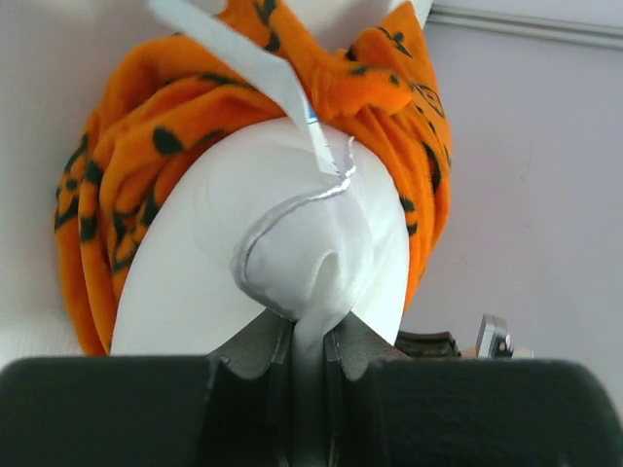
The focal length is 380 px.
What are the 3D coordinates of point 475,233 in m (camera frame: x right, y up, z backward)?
(0.371, 0.017, -0.817)

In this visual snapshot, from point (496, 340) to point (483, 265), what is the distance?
0.46m

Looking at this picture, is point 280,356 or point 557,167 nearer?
point 280,356

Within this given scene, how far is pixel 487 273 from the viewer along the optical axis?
2.645 ft

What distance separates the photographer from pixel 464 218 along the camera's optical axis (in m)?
0.83

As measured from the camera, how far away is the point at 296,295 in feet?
0.35

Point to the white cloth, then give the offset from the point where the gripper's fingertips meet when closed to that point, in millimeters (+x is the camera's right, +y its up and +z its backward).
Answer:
(310, 292), offset (4, 3, 43)

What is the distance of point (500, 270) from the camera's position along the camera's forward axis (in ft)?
2.60

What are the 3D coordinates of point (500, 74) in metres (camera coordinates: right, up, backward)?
(0.416, 0.348, -0.789)

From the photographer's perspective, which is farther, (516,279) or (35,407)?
(516,279)

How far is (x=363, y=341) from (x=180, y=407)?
0.06 metres

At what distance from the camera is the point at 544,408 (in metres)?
0.03

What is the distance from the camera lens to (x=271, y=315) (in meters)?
0.10

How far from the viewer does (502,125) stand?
31.12 inches

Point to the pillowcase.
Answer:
(311,253)

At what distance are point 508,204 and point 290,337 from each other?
32.53 inches

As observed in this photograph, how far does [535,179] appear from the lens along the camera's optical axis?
766 millimetres

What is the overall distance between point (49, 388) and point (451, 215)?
0.88 meters

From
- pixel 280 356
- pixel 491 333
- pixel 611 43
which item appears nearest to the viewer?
pixel 280 356
